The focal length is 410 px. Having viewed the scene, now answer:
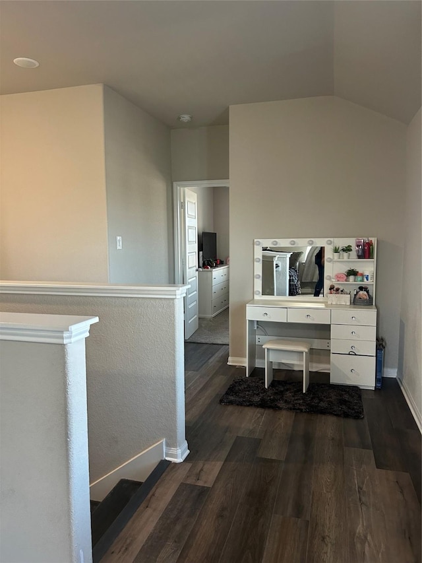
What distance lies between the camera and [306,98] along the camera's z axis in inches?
153

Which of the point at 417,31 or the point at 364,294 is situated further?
the point at 364,294

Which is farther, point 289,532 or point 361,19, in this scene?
point 361,19

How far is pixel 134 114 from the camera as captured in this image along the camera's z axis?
13.4 ft

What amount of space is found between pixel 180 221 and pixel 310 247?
1.85m

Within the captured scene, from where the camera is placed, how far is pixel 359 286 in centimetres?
387

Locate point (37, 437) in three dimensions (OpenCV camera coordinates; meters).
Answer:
(-0.62, 0.56, 1.48)

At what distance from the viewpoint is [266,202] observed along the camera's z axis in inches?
161

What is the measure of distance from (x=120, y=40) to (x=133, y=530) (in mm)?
2876

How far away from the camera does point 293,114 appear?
3945 mm

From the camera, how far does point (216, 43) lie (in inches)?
109

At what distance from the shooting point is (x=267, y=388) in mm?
3568

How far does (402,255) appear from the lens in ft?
12.3

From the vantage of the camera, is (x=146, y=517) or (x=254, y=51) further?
(x=254, y=51)

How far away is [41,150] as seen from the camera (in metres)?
3.77

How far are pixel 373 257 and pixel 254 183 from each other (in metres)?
1.35

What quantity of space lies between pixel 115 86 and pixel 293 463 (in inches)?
129

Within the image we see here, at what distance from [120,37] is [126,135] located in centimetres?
130

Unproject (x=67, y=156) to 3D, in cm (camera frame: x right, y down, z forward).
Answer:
(-129, -113, 370)

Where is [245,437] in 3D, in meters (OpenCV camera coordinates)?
(0.23, 1.03, 2.73)

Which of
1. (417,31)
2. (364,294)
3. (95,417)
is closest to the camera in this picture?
(417,31)

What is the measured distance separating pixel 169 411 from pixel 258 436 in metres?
0.67

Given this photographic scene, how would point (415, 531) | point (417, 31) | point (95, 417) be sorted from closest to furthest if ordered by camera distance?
point (415, 531)
point (417, 31)
point (95, 417)
